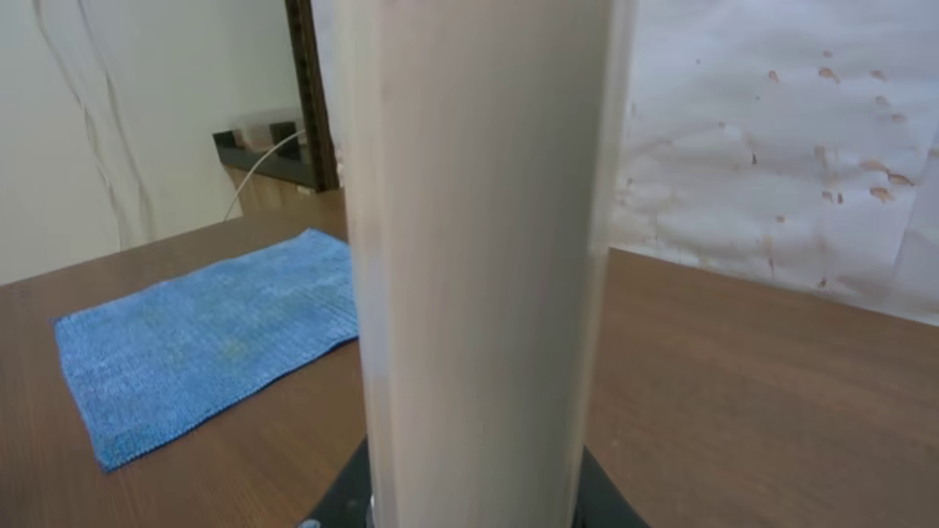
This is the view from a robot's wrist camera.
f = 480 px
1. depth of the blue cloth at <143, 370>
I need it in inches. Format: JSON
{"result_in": 16.1}
